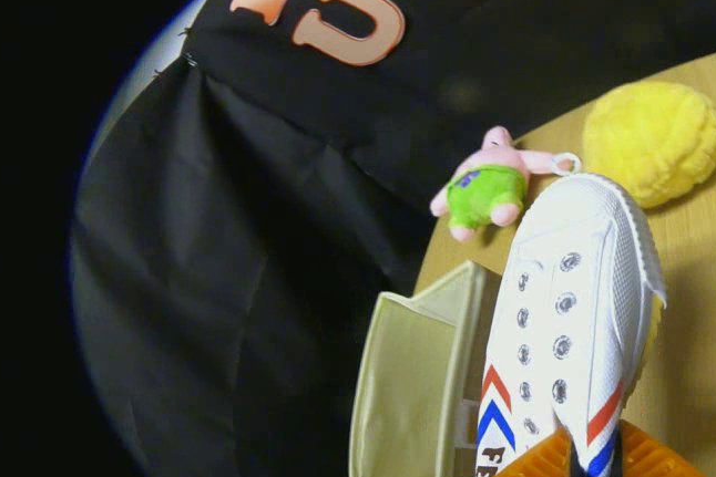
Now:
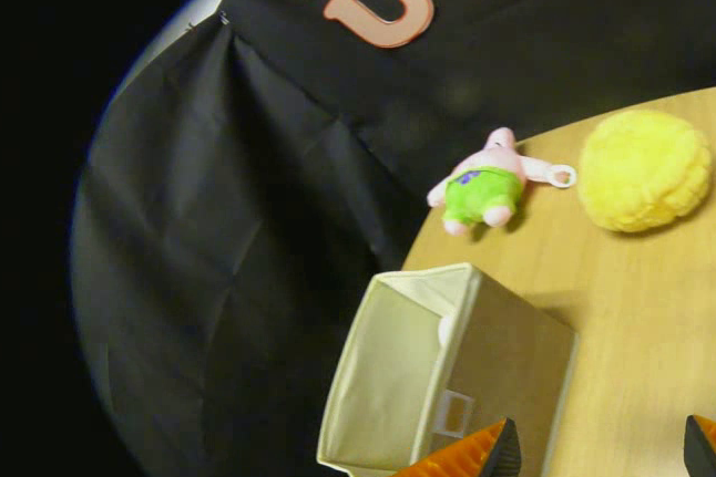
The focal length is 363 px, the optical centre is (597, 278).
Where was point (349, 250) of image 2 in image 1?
[362, 276]
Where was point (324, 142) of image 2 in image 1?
[317, 169]
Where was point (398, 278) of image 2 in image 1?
[409, 294]
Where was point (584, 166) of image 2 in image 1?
[588, 146]
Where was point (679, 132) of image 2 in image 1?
[682, 96]
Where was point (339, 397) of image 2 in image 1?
[363, 424]
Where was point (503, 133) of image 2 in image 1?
[498, 132]
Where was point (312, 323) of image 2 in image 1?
[333, 352]
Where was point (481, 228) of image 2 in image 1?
[490, 230]
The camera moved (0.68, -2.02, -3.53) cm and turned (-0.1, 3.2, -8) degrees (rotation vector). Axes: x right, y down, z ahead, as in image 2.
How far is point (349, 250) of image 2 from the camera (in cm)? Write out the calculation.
Same point in image 1: (362, 276)
Lens distortion: too large to triangulate
Depth ≈ 91.8 cm
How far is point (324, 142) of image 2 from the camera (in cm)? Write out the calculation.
Same point in image 1: (317, 169)
Lens distortion: too large to triangulate
Depth ≈ 80.4 cm
